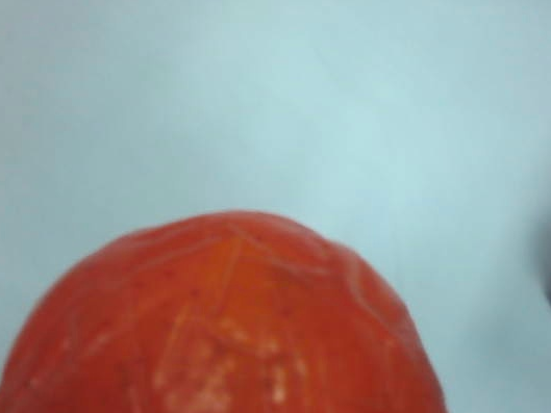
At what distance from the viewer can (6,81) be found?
7.52 inches

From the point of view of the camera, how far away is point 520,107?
0.21m

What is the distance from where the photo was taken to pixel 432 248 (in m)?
0.20

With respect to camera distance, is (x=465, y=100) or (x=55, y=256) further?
(x=465, y=100)

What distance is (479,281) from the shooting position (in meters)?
0.20

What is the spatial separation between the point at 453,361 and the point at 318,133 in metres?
0.11

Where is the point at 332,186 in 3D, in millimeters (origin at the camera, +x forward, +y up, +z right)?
(198, 8, 24)

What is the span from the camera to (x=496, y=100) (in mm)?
208

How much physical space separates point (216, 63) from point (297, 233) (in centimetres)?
7.8

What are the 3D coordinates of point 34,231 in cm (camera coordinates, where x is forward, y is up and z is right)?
(18.5, -1.0, -9.4)

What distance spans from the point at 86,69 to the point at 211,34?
5.3 centimetres

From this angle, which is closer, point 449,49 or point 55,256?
point 55,256

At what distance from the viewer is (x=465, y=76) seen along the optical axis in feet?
0.68

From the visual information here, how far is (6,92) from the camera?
0.19m

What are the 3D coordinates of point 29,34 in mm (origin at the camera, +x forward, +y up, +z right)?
(194, 69, -99)

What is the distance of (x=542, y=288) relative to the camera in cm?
20.0

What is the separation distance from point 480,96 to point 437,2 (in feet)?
0.15

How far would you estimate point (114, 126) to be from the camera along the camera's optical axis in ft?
0.63

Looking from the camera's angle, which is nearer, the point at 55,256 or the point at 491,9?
the point at 55,256

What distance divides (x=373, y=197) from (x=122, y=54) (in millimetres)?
119

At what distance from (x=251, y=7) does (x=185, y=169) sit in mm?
74
